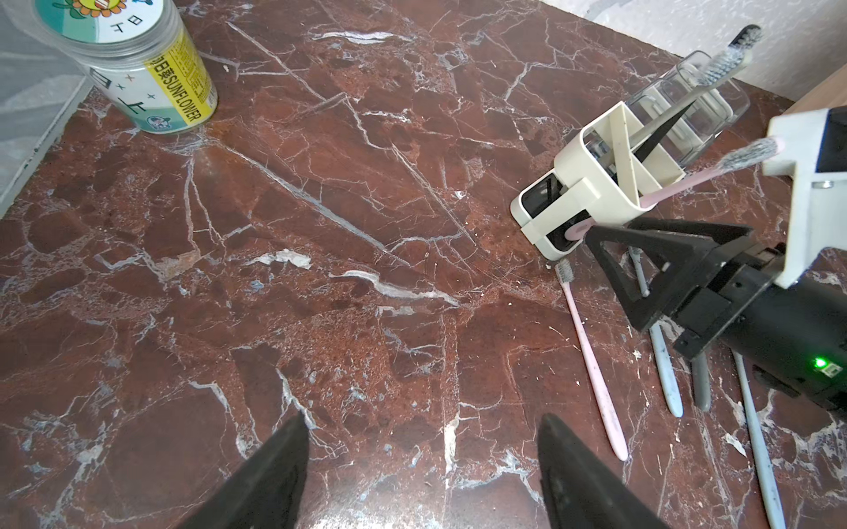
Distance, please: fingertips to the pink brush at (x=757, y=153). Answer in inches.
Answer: 9.3in.
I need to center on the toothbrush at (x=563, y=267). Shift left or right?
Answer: Right.
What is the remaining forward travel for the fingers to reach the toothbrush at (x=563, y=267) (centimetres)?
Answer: 21.9cm.
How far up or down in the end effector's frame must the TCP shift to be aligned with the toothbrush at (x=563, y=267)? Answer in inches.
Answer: 2.3in down.
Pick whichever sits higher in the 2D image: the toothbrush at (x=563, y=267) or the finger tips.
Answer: The toothbrush at (x=563, y=267).
